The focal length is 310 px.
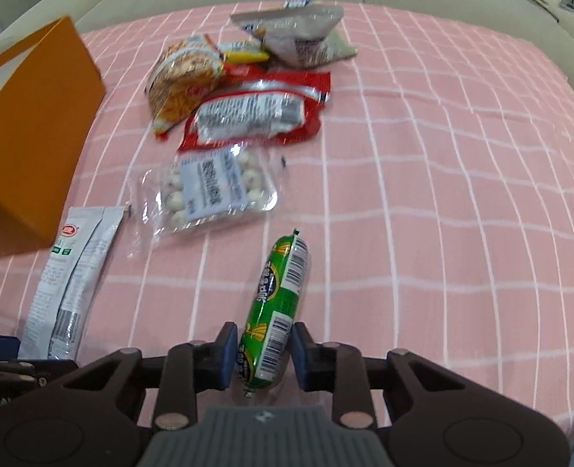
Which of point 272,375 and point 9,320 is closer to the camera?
point 272,375

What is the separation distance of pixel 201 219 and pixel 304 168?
0.081 meters

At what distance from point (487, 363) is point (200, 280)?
0.181 metres

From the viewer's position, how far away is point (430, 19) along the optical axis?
0.367 m

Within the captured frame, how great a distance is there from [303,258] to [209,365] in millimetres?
78

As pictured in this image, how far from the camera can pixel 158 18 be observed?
0.408 meters

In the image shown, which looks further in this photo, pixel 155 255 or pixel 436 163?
pixel 436 163

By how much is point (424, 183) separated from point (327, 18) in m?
0.156

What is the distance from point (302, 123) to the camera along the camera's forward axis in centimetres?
22.1

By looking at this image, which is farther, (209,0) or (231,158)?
(209,0)

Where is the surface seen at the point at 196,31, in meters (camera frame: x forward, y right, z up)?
(0.346, -0.115, 0.273)

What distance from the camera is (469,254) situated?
0.181 metres

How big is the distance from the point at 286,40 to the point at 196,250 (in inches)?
7.79

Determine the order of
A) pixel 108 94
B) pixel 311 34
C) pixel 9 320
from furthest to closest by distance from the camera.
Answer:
1. pixel 108 94
2. pixel 311 34
3. pixel 9 320

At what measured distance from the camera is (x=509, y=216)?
0.635 ft

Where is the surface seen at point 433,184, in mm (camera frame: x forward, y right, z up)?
(208, 105, 36)

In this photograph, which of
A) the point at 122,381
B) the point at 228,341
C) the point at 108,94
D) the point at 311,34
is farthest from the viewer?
the point at 108,94

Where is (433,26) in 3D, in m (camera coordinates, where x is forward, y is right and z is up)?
(0.351, 0.217, 0.304)

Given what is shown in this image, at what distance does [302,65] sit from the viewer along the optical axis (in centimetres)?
27.3

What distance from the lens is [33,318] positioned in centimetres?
16.5

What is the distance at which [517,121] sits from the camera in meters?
0.246

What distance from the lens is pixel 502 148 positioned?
0.744 feet

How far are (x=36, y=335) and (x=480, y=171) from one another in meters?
0.354
